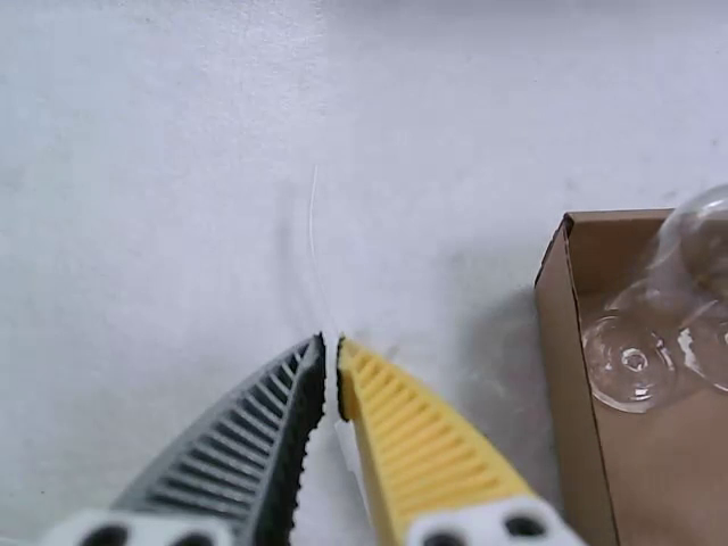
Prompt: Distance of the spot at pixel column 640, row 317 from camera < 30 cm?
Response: Yes

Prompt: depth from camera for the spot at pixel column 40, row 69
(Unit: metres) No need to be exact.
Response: Looks like 0.27 m.

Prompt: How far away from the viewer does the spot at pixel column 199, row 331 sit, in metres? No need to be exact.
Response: Somewhere near 0.20 m.

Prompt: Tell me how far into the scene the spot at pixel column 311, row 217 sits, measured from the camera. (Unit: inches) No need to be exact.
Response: Approximately 9 in.

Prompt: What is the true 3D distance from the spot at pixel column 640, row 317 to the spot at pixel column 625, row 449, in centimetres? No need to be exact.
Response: I'd say 5 cm.

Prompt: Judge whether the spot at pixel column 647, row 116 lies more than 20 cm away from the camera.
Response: Yes

